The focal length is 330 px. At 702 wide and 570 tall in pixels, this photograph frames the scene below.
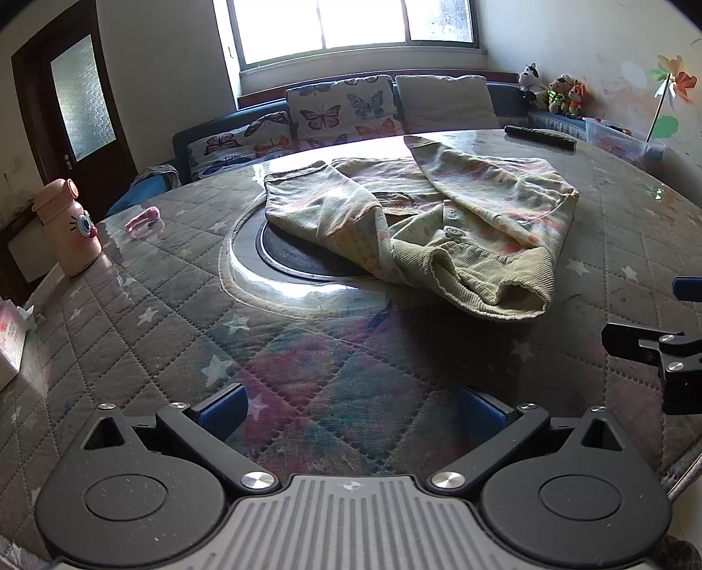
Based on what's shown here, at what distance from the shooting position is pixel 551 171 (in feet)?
1.175

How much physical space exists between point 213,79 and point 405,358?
2.047 m

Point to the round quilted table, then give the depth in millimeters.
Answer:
[176, 307], 256 millimeters

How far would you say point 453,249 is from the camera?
9.71 inches

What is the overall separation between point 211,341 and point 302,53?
2670mm

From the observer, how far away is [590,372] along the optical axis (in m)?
0.154

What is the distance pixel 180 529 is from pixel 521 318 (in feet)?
0.487

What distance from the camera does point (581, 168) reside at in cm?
41.1

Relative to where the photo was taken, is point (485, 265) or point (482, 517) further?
point (485, 265)

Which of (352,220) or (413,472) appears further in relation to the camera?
(352,220)

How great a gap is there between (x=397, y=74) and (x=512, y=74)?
35.25 inches

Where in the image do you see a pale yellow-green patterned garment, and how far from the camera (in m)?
[421,224], 0.276 m

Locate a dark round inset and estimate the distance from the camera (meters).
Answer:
[299,254], 0.289 meters

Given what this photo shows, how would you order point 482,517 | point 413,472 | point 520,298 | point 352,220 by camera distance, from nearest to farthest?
point 482,517 → point 413,472 → point 520,298 → point 352,220

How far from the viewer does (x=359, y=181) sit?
0.414m

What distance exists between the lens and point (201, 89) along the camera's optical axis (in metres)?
1.443

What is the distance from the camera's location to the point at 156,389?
0.189 m

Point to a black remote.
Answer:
(540, 137)

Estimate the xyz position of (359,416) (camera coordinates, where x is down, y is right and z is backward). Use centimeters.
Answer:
(5.7, 0.2, -16.3)

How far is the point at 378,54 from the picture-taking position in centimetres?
194.9

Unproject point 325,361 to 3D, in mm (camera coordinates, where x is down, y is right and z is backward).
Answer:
(32, -17, -193)

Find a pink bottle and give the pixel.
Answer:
(66, 228)

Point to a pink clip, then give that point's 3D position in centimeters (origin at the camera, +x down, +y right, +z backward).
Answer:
[143, 219], at (-14.0, -33.8, -42.6)
